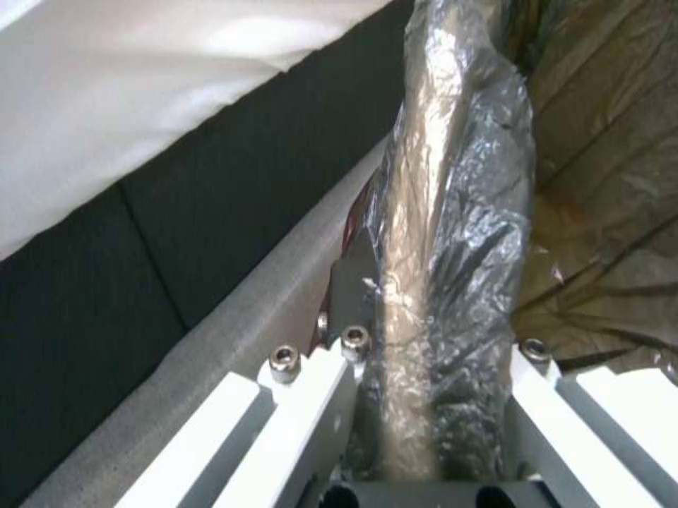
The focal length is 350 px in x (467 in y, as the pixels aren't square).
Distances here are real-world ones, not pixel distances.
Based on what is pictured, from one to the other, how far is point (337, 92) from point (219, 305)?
0.179m

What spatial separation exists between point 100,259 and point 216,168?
8.4 cm

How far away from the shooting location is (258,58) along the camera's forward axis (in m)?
0.238

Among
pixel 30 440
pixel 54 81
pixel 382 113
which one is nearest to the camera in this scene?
pixel 54 81

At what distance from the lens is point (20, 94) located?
0.425 feet

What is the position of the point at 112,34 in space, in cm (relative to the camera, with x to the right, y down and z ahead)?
(-10.2, -7.6, 15.0)

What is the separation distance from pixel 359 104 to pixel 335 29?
68 millimetres

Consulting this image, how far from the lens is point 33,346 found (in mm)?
183

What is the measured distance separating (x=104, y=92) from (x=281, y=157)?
5.63 inches

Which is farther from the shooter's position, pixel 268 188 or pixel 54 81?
pixel 268 188

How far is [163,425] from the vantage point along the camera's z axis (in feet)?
0.810

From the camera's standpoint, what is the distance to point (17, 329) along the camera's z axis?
0.569 feet

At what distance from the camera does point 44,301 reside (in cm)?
18.0

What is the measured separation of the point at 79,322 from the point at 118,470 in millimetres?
91

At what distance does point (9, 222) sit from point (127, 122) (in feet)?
0.210

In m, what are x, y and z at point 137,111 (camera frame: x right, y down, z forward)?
(-0.109, -0.059, 0.181)

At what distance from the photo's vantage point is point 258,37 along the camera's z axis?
9.01 inches

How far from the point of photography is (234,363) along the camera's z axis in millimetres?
282

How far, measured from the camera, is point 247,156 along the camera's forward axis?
25.9 centimetres

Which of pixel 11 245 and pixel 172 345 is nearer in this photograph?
pixel 11 245

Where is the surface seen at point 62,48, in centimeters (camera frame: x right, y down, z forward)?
(-11.1, -6.3, 13.3)

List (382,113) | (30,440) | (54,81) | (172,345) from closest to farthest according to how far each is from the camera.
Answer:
(54,81) < (30,440) < (172,345) < (382,113)

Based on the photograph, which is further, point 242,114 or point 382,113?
point 382,113
